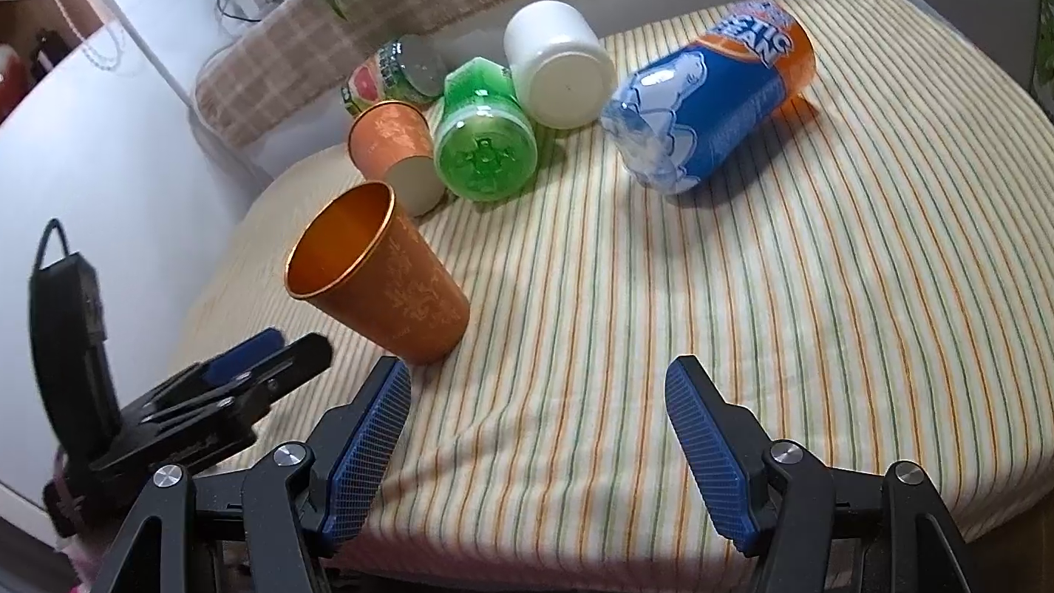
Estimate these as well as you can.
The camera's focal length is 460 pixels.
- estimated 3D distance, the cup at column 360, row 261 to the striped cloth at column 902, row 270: 9 in.
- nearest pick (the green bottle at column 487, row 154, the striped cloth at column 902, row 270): The striped cloth.
